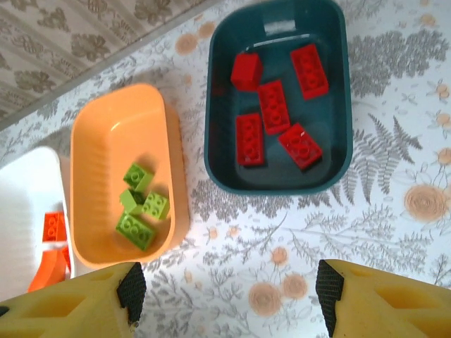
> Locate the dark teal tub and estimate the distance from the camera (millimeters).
(215, 105), 355 mm
